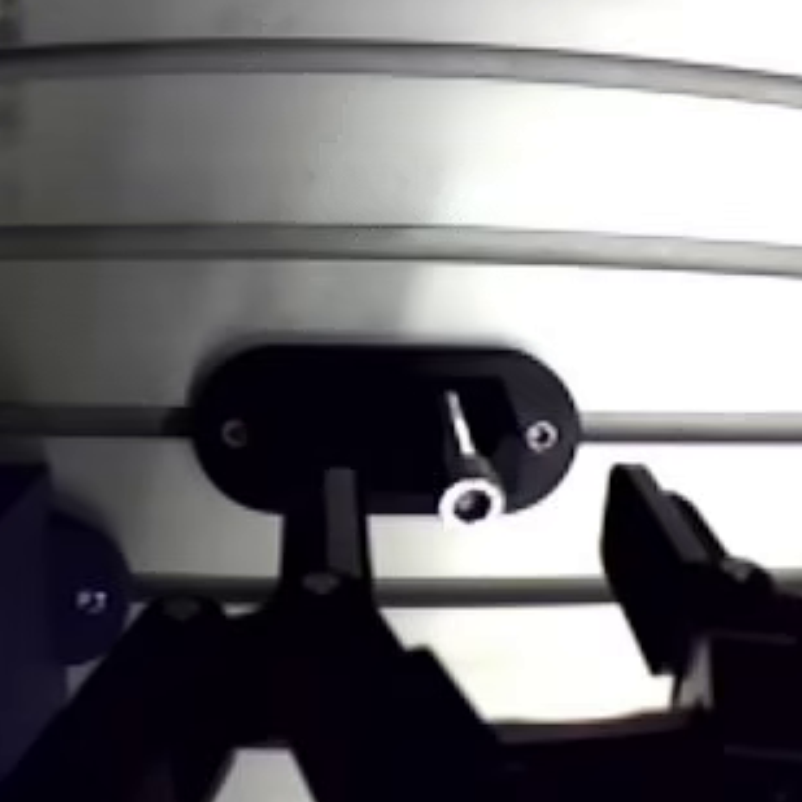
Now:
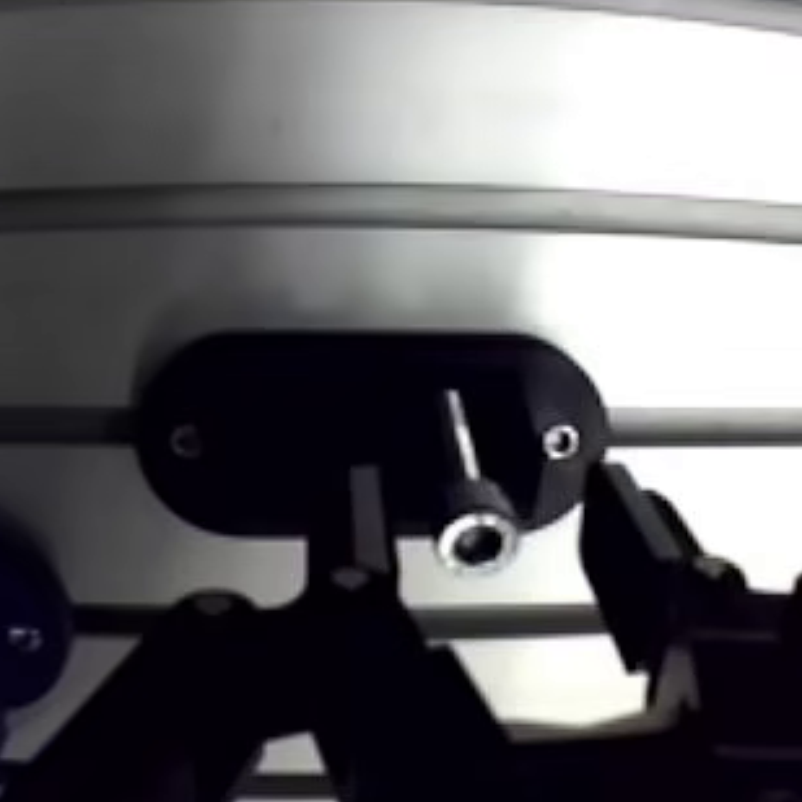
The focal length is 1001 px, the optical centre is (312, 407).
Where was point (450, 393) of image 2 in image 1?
[449, 394]
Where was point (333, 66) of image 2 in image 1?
[356, 129]
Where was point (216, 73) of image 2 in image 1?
[262, 134]
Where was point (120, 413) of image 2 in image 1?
[178, 412]
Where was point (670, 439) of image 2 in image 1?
[635, 438]
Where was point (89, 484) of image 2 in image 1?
[152, 470]
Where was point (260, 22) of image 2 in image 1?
[300, 91]
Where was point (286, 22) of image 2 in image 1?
[322, 92]
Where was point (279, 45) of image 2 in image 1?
[314, 111]
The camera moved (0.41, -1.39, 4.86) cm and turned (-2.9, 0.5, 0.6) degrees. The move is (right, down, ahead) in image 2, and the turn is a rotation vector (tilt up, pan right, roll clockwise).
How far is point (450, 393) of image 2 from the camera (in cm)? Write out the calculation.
In image 1: (449, 394)
Lens distortion: small
With the camera's turn undone = (449, 394) rotated by (2.9, -0.5, -0.6) degrees = (440, 342)
Shift in y = 342 - 393 = -51 px
Pixels from centre = 342 - 407 = -65 px
Depth = (focal length × move down - pixels from centre × move ahead) / shift = (1001 × (-1.39) - (-65) × 4.86) / (-51) = (-1391.39 - (-315.9)) / (-51) = -1075.49 / (-51) = 21.1 cm
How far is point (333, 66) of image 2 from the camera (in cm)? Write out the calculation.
In image 1: (356, 129)
Lens distortion: too large to triangulate
Estimated depth ≈ 20.4 cm
